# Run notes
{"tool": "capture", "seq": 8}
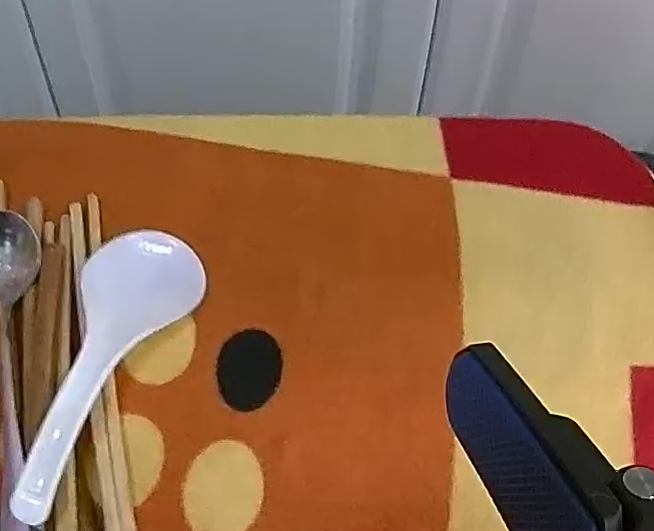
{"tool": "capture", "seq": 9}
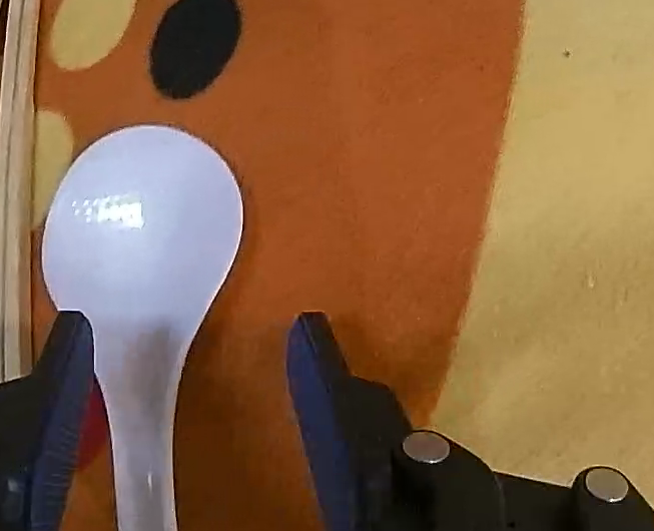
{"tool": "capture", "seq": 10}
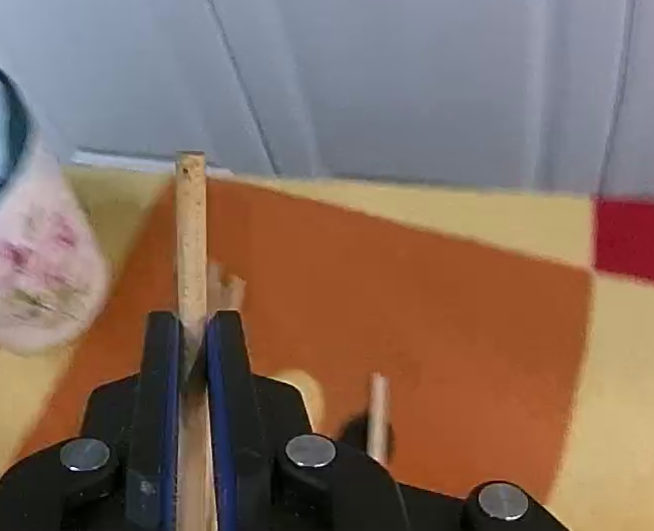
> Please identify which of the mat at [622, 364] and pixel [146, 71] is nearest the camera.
mat at [622, 364]
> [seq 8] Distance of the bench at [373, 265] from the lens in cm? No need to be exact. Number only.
29
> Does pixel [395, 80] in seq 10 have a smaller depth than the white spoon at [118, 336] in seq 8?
No.
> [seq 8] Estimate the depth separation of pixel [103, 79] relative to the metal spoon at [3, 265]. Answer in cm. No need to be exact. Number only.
42
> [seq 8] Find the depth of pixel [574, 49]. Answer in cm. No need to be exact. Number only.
63
